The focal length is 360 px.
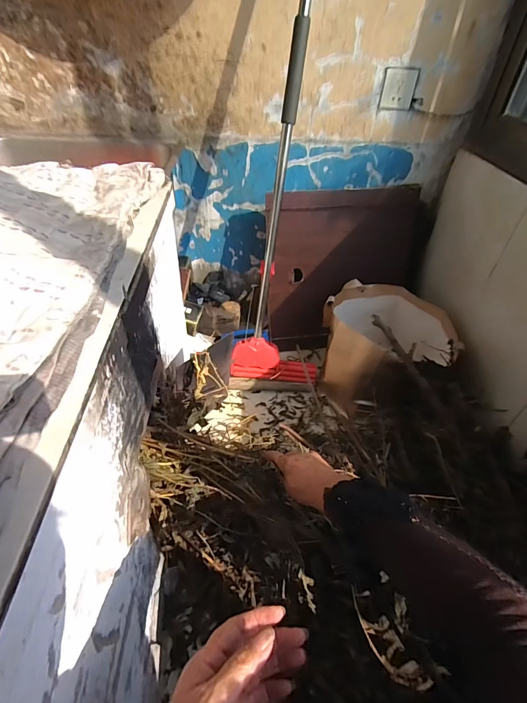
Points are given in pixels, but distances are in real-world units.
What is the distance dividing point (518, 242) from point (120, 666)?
1080 millimetres

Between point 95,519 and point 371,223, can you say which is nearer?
point 95,519

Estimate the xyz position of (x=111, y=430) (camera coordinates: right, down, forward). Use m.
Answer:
(-0.174, 0.091, 0.407)

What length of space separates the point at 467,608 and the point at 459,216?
1069mm

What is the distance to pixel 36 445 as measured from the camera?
0.268 m

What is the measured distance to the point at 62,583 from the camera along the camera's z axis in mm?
293

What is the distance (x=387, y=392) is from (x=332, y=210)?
598mm

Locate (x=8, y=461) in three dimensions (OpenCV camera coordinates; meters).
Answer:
(-0.179, 0.077, 0.249)

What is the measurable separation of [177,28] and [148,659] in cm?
130.8

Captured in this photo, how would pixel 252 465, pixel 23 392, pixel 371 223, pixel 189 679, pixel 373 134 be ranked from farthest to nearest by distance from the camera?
1. pixel 371 223
2. pixel 373 134
3. pixel 252 465
4. pixel 23 392
5. pixel 189 679

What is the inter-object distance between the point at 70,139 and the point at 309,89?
2.256ft

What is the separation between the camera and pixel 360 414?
0.999 m

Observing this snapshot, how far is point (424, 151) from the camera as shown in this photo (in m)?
1.080

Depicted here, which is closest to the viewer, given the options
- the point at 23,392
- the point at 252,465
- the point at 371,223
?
the point at 23,392

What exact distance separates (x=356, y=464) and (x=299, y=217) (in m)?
0.747

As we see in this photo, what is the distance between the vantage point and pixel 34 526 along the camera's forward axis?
24.1cm

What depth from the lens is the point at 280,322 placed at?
1199 millimetres

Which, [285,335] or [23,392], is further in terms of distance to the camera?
[285,335]

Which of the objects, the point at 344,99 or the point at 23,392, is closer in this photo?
the point at 23,392

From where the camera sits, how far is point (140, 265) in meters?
0.496

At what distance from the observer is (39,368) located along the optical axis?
31.8cm

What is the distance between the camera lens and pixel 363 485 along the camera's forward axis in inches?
17.21

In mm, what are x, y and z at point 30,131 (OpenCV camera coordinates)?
(-647, -611, 989)
